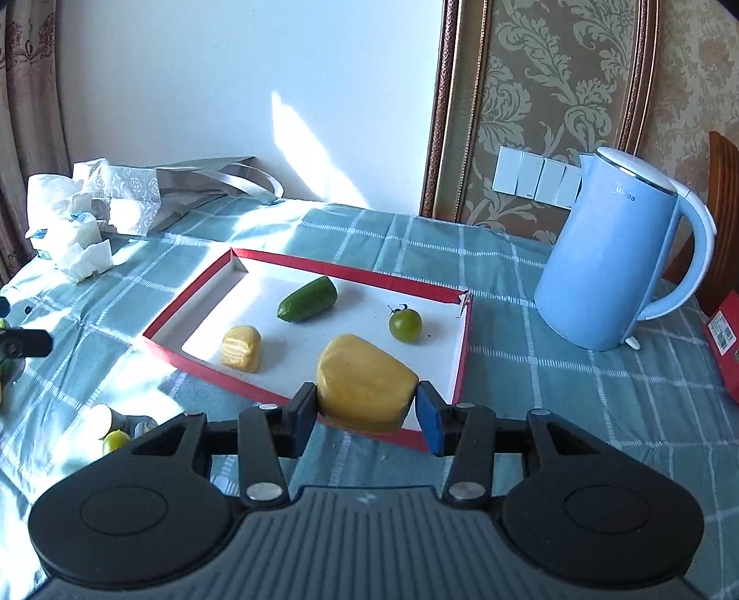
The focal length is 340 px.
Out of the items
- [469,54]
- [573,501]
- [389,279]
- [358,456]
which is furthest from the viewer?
[469,54]

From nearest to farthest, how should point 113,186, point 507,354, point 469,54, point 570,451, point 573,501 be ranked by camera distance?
point 573,501
point 570,451
point 507,354
point 469,54
point 113,186

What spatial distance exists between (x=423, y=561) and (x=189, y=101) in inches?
38.02

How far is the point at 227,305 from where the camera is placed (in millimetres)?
395

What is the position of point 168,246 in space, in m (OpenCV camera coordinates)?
(-0.322, -0.100, 0.492)

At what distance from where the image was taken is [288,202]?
623 mm

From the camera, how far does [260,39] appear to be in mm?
558

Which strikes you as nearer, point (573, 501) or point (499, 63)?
point (573, 501)

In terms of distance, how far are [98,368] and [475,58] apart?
709 millimetres

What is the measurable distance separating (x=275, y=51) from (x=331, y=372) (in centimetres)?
74.7

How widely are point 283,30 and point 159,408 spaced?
28.69 inches

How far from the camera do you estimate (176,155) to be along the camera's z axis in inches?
30.80

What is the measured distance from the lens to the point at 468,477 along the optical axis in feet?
0.199

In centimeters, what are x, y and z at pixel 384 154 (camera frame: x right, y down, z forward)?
(3.9, -32.7, 68.8)

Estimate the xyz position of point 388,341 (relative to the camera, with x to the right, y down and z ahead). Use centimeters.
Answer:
(2.3, 3.6, 36.5)

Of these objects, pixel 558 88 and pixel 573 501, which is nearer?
pixel 573 501

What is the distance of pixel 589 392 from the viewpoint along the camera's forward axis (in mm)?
321

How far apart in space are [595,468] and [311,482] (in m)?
0.238

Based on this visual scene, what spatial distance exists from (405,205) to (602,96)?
1.613 feet

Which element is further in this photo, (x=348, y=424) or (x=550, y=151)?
(x=550, y=151)

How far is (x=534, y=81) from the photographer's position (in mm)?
454

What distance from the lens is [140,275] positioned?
1.418ft

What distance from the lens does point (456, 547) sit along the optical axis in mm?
42
